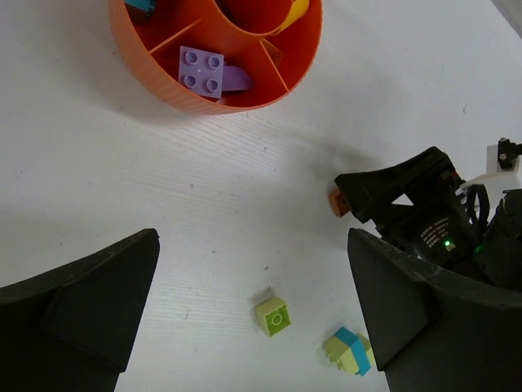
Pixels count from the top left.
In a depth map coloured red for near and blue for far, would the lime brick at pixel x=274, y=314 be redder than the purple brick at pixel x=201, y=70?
no
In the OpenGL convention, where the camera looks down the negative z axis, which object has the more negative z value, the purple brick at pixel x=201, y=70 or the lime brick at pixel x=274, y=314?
the lime brick
